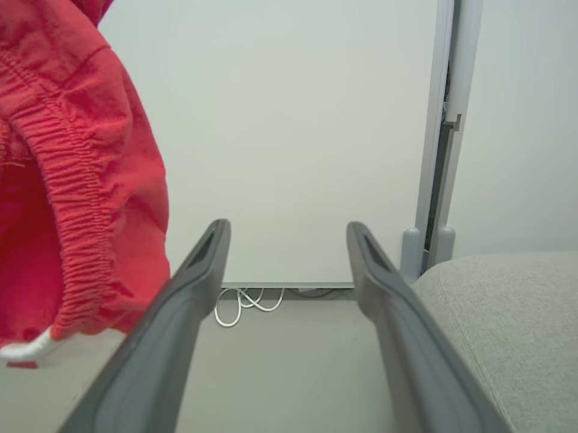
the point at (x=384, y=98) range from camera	590 mm.
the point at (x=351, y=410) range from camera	569 mm.
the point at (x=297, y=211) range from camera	718 mm.
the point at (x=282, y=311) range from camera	826 mm.
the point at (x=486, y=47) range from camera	529 mm.
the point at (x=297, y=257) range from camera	776 mm.
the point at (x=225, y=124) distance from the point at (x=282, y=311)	517 mm.
